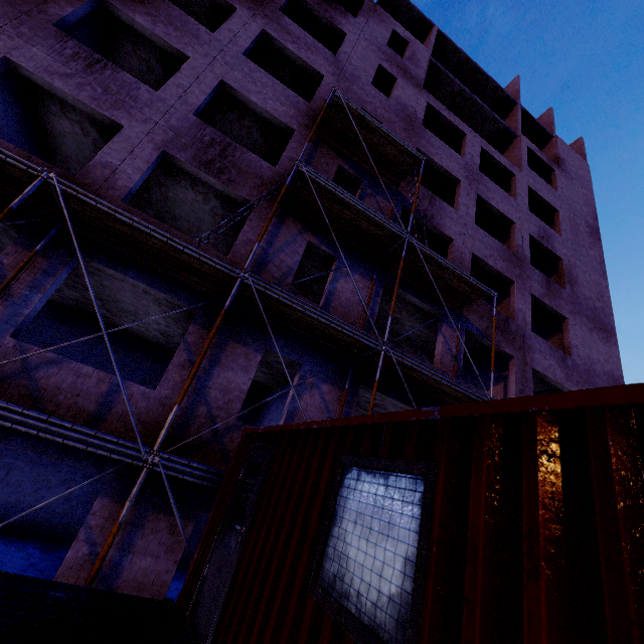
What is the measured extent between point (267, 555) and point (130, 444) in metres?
3.57

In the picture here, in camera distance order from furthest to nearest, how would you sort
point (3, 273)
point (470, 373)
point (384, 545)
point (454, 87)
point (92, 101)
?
point (454, 87)
point (470, 373)
point (92, 101)
point (3, 273)
point (384, 545)

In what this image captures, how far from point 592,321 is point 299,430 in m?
20.6

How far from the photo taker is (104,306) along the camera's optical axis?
38.5 ft

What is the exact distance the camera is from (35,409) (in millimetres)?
6293

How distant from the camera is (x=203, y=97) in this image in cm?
1049

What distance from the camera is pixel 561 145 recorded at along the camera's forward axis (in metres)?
24.1

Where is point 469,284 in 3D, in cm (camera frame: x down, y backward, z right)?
(-134, -1145, 524)

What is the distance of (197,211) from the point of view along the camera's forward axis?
12.0 m

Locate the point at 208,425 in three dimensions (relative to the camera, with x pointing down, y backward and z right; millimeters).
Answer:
(2426, -7574, -2663)

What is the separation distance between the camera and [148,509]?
6.59m

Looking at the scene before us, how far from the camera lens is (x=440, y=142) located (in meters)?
16.3

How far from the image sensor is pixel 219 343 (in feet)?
27.1

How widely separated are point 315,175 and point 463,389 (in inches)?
298

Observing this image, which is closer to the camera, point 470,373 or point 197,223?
point 197,223

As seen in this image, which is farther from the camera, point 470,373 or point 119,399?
point 470,373

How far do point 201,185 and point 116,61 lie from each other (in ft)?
21.4

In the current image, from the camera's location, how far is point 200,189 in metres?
10.9

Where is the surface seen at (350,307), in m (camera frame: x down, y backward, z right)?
(-0.48, -10.52, 0.94)

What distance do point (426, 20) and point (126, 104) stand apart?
21.4 m

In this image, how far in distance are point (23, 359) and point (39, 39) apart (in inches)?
344

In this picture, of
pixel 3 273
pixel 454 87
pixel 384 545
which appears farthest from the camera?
pixel 454 87

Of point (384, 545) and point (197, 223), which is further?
point (197, 223)
